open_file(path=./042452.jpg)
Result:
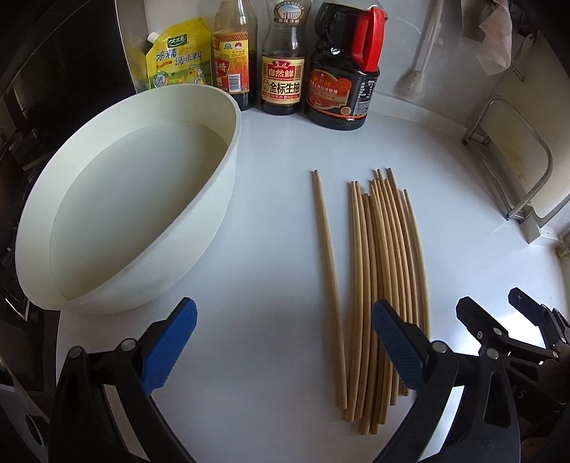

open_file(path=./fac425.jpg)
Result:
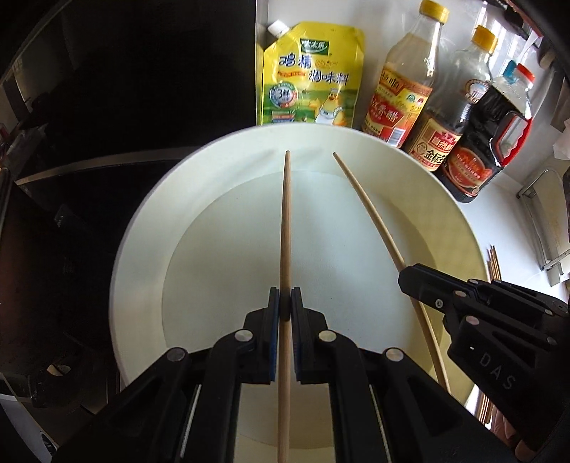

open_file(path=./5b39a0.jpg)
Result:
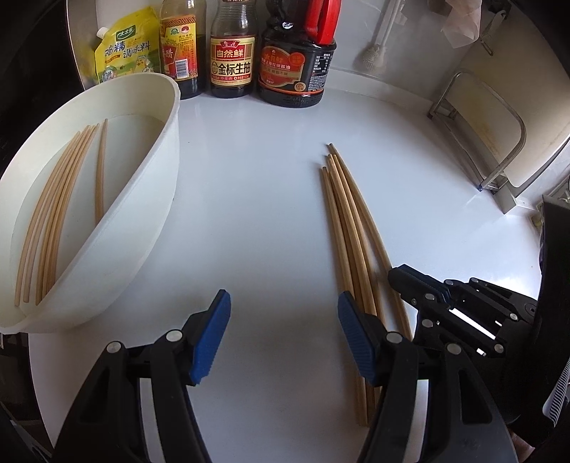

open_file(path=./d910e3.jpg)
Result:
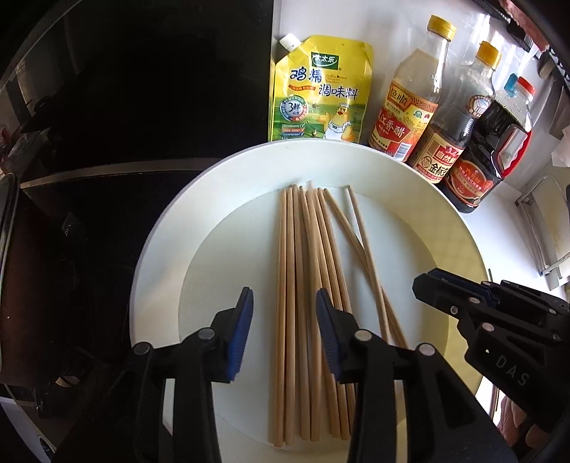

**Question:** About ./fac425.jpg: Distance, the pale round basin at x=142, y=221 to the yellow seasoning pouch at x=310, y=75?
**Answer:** I'd say 24.8 cm.

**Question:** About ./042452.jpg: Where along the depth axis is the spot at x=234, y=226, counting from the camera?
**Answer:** Around 20.3 cm.

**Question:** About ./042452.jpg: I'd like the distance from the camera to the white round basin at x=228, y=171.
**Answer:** Around 13.9 cm.

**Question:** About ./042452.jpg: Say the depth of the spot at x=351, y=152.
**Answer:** About 26.9 cm.

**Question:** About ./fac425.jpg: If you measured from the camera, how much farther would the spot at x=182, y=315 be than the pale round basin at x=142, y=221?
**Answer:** The gap is 2.2 cm.

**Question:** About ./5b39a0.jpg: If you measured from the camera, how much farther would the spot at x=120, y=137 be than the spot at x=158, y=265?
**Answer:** Roughly 2.5 cm farther from the camera.

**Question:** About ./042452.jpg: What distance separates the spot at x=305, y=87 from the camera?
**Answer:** Looks like 27.8 cm.

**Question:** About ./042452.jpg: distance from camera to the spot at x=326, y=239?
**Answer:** It's 20.0 cm away.

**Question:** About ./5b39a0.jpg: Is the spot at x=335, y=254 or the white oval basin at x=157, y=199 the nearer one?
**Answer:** The white oval basin at x=157, y=199, by the look of it.

